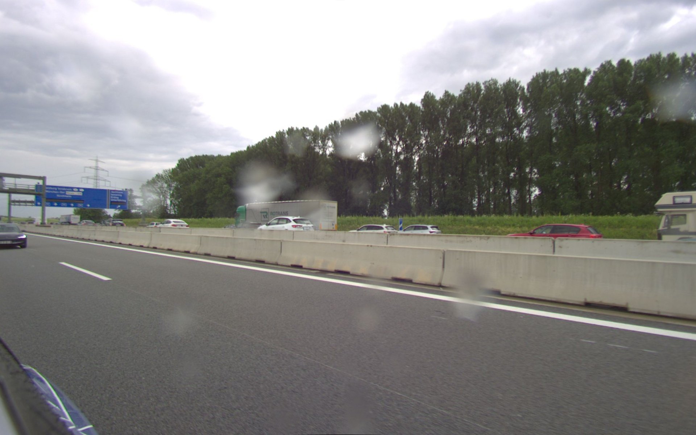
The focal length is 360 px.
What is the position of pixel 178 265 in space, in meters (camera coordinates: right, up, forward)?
(-5.51, -1.61, 12.19)

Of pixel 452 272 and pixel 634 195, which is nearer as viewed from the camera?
pixel 452 272

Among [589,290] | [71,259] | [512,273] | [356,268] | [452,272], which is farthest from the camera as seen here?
[71,259]

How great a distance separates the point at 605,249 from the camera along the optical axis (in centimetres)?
971

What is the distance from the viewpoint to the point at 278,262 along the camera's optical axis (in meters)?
12.1

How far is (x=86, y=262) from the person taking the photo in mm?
13272

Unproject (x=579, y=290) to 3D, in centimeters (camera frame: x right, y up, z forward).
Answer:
(413, -125, 631)

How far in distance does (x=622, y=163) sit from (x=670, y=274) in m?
90.8

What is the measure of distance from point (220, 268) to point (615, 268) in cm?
979

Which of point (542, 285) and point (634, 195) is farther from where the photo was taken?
point (634, 195)

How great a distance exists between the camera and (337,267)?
10.2m

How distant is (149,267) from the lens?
38.7 ft

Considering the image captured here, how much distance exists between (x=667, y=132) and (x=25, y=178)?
4612 inches

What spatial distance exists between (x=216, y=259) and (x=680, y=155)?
3826 inches

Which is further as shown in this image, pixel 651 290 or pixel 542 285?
pixel 542 285

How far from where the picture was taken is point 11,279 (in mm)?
9365

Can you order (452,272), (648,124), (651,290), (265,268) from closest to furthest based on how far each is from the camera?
1. (651,290)
2. (452,272)
3. (265,268)
4. (648,124)

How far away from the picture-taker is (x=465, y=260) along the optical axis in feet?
25.5

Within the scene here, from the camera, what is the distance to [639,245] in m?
9.25

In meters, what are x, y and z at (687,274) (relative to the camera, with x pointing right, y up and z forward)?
(5.16, -0.85, 5.42)

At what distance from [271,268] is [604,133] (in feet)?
301

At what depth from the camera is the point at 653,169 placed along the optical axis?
262 feet

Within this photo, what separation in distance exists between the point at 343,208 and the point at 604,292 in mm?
31890
